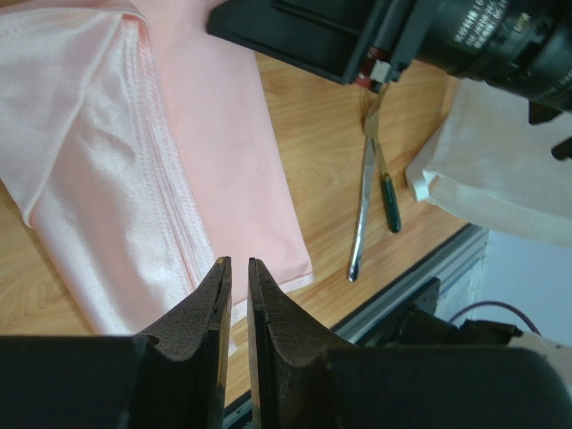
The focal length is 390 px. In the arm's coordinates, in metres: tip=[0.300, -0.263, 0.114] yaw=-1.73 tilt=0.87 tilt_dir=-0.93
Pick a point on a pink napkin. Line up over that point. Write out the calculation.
Pink napkin: pixel (131, 151)
Where the gripper would land: (124, 208)
Gap right in the image ≈ 0.006 m
Gap up in the image ≈ 0.033 m
Image right, in the arm's axes = (cos(yaw), sin(yaw)) = (cos(-1.73), sin(-1.73)) = (-0.159, -0.987)
Image up, in the arm's axes = (-sin(yaw), cos(yaw)) = (0.987, -0.159)
Move = gap right × image right + gap up × image up = 0.006 × (-0.159, -0.987) + 0.033 × (0.987, -0.159) = (0.032, -0.011) m
New position = tip + move = (0.300, -0.263) + (0.032, -0.011) = (0.332, -0.274) m
Length of the move = √(0.032² + (-0.011)²) = 0.034 m
Lined up already (within 0.02 m)? 0.034 ≥ 0.02, so no
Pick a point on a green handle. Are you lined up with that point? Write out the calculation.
Green handle: pixel (388, 188)
Where the gripper would land: (124, 208)
Gap right in the image ≈ 0.289 m
Gap up in the image ≈ -0.025 m (as if seen from straight overhead; perspective puts the point's pixel above the landing spot)
Image right, in the arm's axes = (cos(yaw), sin(yaw)) = (cos(-1.73), sin(-1.73)) = (-0.159, -0.987)
Image up, in the arm's axes = (-sin(yaw), cos(yaw)) = (0.987, -0.159)
Move = gap right × image right + gap up × image up = 0.289 × (-0.159, -0.987) + (-0.025) × (0.987, -0.159) = (-0.071, -0.281) m
New position = tip + move = (0.300, -0.263) + (-0.071, -0.281) = (0.229, -0.544) m
Length of the move = √((-0.071)² + (-0.281)²) = 0.290 m
Lined up (within 0.02 m)? 0.290 ≥ 0.02, so no
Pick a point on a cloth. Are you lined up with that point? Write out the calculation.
Cloth: pixel (528, 195)
Where the gripper would land: (124, 208)
Gap right in the image ≈ 0.367 m
Gap up in the image ≈ -0.023 m (as if seen from straight overhead; perspective puts the point's pixel above the landing spot)
Image right, in the arm's axes = (cos(yaw), sin(yaw)) = (cos(-1.73), sin(-1.73)) = (-0.159, -0.987)
Image up, in the arm's axes = (-sin(yaw), cos(yaw)) = (0.987, -0.159)
Move = gap right × image right + gap up × image up = 0.367 × (-0.159, -0.987) + (-0.023) × (0.987, -0.159) = (-0.081, -0.359) m
New position = tip + move = (0.300, -0.263) + (-0.081, -0.359) = (0.219, -0.622) m
Length of the move = √((-0.081)² + (-0.359)²) = 0.368 m
Lined up (within 0.02 m)? 0.368 ≥ 0.02, so no
